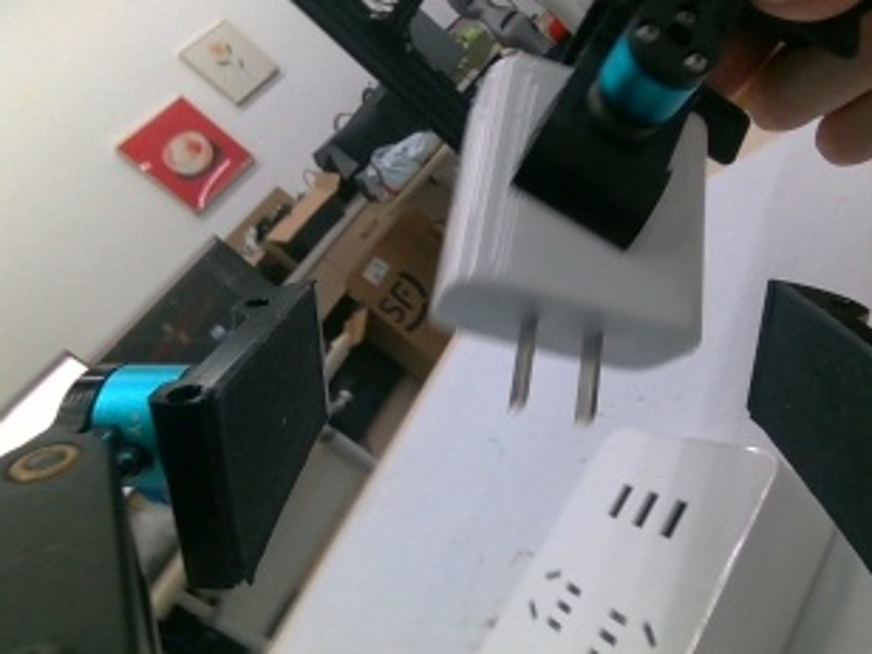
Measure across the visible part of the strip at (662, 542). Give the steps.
Actual size ≈ 9.7 cm
Endpoints: (545, 542), (828, 542)
Size in pixels = 828 − 545 = 283 px
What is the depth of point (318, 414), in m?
0.106
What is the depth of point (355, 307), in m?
2.813
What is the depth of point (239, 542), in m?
0.074
